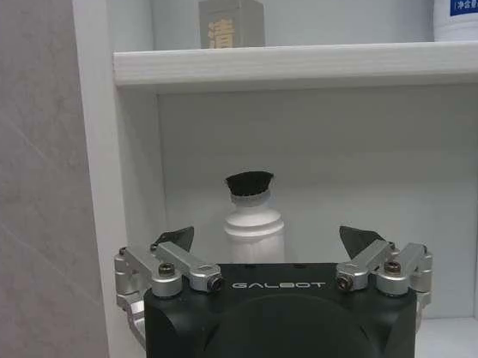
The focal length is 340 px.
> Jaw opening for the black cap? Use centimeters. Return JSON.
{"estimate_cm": 1.7}
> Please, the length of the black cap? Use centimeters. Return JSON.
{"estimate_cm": 2.8}
